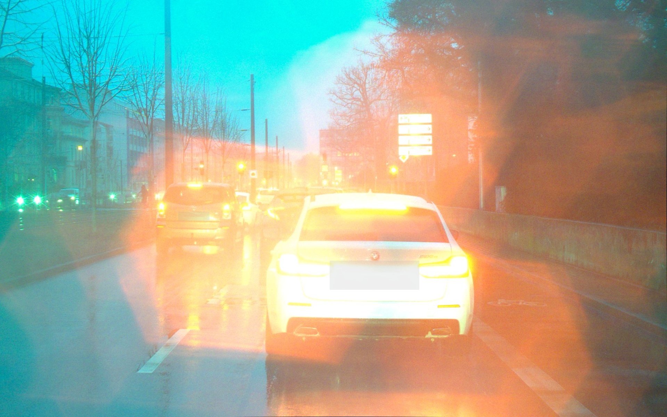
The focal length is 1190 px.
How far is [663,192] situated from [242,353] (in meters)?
13.3

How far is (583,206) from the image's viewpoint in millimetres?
29102

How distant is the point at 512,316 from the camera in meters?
9.69

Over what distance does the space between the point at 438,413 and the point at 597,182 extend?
17.1m

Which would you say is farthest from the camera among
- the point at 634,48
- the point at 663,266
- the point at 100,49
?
the point at 100,49

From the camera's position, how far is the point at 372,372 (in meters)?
9.66

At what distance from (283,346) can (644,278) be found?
9139mm

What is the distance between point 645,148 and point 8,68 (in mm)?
11605

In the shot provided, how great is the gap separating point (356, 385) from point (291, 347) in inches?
24.2

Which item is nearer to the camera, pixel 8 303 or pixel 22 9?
pixel 8 303

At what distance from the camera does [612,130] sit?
24153mm

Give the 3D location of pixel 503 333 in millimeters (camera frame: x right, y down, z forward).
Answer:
(1399, 1039, 9641)

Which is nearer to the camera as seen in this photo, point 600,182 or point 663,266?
point 663,266

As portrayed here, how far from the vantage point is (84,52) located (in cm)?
3106

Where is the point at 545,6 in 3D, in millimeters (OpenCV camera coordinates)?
(5962, -5463, 33175)

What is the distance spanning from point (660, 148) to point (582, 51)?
1055 cm

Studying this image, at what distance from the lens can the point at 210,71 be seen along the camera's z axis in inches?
2037

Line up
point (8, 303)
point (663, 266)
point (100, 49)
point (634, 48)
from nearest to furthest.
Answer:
point (8, 303), point (663, 266), point (634, 48), point (100, 49)

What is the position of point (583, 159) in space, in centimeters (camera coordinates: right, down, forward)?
(619, -109, 2929)

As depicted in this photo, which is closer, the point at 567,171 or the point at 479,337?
the point at 479,337

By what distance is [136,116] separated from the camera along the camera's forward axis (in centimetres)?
4096

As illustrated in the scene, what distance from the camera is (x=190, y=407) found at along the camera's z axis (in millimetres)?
9372

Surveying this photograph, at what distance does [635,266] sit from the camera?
1785 centimetres
